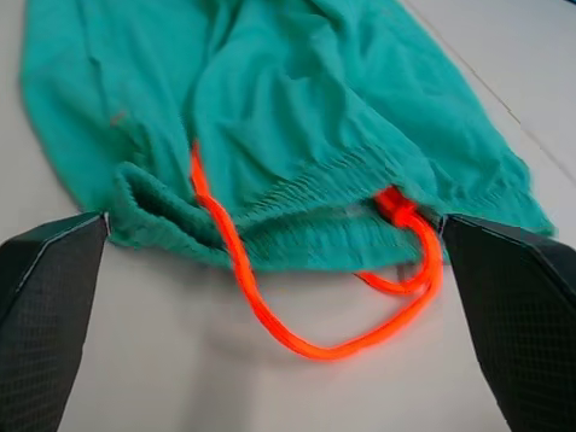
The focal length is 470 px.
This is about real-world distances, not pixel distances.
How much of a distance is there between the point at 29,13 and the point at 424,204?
21.8 centimetres

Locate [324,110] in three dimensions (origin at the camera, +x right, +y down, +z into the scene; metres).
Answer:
(0.017, -0.049, 0.223)

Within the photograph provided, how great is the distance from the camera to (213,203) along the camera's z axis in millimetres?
166

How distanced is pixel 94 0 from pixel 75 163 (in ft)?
0.390

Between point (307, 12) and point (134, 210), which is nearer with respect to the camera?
point (134, 210)

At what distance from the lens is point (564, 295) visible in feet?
0.217

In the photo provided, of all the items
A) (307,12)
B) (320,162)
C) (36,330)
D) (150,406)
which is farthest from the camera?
(307,12)

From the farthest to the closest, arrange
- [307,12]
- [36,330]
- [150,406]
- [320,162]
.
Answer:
[307,12], [320,162], [150,406], [36,330]

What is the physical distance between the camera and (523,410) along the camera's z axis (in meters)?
0.076

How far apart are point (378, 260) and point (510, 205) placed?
97 millimetres

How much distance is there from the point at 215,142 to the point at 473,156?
13.6 cm

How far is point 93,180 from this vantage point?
0.599 ft

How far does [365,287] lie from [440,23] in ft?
1.064

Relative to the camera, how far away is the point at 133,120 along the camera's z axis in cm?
19.0

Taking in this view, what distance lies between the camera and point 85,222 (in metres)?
0.085

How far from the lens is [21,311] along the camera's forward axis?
0.198 feet

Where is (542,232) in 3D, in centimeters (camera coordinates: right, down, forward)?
(13.4, 0.9, 26.2)

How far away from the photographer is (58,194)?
0.177 metres

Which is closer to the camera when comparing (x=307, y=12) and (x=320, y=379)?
(x=320, y=379)

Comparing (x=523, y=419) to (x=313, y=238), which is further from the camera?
(x=313, y=238)

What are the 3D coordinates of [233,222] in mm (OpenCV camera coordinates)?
(-20, 2, 170)

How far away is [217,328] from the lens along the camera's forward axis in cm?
16.6
